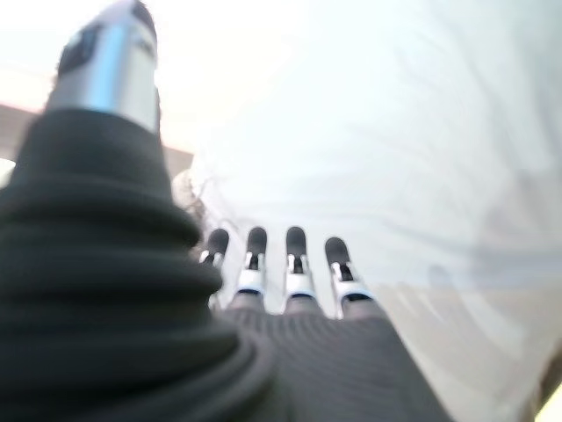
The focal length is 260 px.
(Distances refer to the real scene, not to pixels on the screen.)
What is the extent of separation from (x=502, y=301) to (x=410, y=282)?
9.4 centimetres

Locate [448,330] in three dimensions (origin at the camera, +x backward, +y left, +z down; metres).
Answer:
(-0.328, -0.241, 0.148)

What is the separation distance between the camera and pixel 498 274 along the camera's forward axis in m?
0.29

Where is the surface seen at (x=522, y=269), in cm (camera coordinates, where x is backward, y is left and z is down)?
(-27.1, -28.1, 6.0)

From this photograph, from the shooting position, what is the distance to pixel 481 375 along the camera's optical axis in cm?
31.0

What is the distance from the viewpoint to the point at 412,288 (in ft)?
1.17

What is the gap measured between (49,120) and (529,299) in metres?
0.41

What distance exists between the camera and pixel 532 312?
27.3cm

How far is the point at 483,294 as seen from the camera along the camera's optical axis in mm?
298

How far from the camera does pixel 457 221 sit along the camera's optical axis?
0.31 m

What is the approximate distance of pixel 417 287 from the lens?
35.0 cm

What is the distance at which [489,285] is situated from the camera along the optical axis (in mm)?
293

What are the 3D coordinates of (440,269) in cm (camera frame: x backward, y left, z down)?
(-32.7, -23.0, 7.1)

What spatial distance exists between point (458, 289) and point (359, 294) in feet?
1.03

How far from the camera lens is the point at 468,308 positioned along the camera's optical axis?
0.31m
